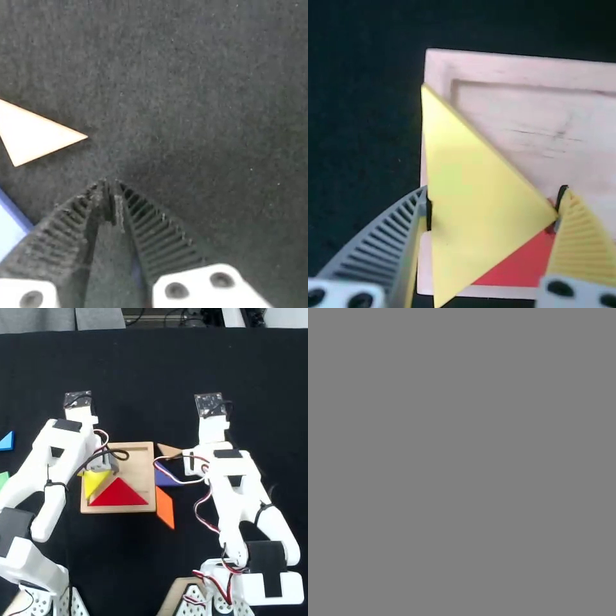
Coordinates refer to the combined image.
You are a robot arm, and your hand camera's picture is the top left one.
The camera sees the black table near [218, 77] at a depth of 13.8 cm.
Measured from the camera, the closer of point [53, 23] and point [127, 207] is point [127, 207].
Looking through the camera, point [28, 191] is about 13.6 cm away.
As far as I can tell, point [235, 80] is 13.9 cm from the camera.
